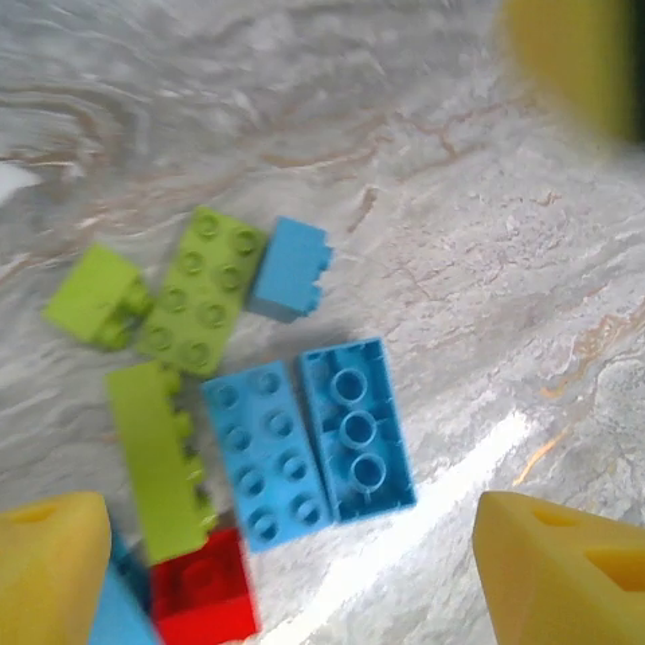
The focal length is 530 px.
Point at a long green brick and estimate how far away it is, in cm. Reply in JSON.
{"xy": [163, 464], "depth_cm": 17.4}
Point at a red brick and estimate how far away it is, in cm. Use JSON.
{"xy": [203, 589], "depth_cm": 17.5}
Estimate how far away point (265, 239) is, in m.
0.213
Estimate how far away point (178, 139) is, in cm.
22.4
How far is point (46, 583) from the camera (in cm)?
7.1
